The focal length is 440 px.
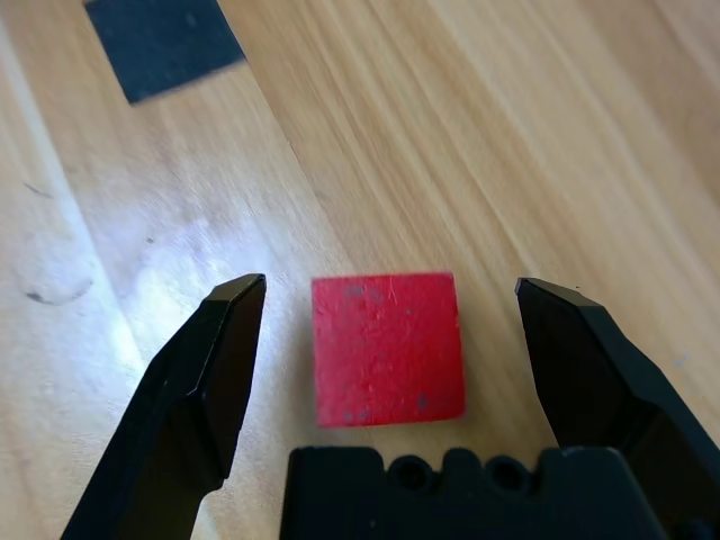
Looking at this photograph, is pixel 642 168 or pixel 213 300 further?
pixel 642 168

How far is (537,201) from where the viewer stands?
17.0 centimetres

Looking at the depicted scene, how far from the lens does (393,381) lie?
0.394ft

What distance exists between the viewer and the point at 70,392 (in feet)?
0.500

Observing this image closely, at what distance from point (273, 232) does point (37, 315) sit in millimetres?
90

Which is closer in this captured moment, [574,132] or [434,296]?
[434,296]

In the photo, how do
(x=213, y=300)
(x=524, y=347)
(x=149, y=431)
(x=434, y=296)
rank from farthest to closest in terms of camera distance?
(x=524, y=347) > (x=434, y=296) > (x=213, y=300) > (x=149, y=431)

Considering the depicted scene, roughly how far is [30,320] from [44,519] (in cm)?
6.7

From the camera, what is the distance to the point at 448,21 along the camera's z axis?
18.9cm

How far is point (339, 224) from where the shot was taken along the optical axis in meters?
0.168

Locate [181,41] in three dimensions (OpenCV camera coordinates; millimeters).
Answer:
(-73, -96, 185)

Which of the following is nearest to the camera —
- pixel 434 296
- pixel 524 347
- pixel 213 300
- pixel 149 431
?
pixel 149 431

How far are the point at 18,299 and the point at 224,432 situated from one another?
0.119 meters

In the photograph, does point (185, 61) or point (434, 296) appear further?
point (185, 61)

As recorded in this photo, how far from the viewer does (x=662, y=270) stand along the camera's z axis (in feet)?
0.540

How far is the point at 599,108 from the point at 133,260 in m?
0.194

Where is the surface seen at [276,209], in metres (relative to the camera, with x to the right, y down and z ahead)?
(-0.030, -0.023, 0.169)

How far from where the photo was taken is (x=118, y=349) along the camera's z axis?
156 mm

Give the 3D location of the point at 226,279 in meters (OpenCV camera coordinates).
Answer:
(-0.046, 0.004, 0.162)

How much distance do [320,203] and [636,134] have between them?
13.1cm

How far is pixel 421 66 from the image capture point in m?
0.184

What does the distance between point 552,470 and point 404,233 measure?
0.115 metres

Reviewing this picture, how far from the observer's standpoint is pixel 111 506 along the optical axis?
0.060m
